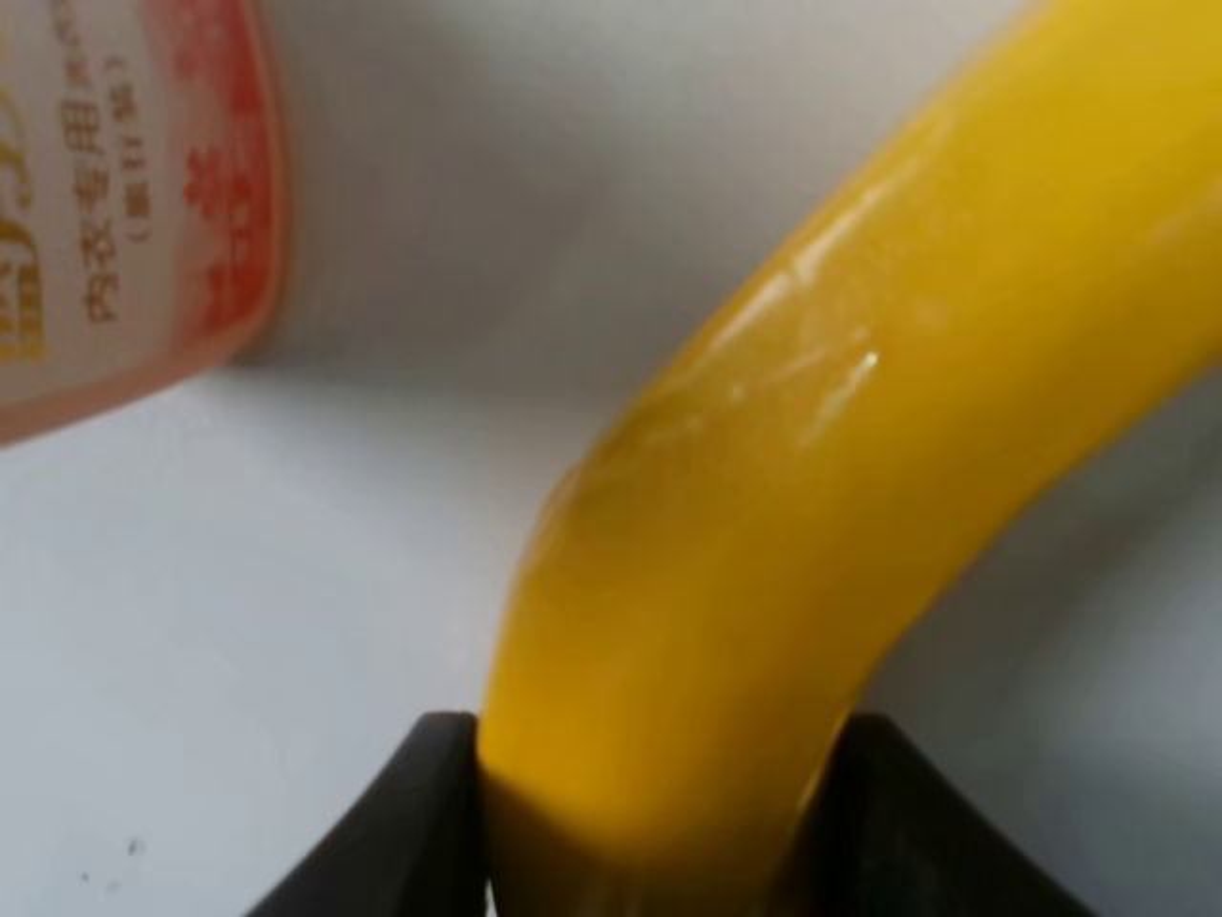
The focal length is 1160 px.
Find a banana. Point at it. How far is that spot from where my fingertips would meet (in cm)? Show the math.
Where the fingertips would meet: pixel (639, 750), depth ≈ 12.0 cm
Banana: pixel (802, 497), depth ≈ 9.3 cm
Ahead = object depth - fingertip depth = 9.3 - 12.0 = -2.7 cm
Right of the fingertips ≈ 1.3 cm
Down from the fingertips ≈ -2.7 cm
Distance = sqrt(ahead^2 + right^2 + down^2) = sqrt((-2.7)^2 + 1.3^2 + (-2.7)^2) = 4.0 cm
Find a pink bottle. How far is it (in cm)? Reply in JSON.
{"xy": [134, 191], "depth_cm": 10.0}
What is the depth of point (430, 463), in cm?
13.1
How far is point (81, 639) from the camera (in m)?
0.153
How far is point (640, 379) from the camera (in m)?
0.122
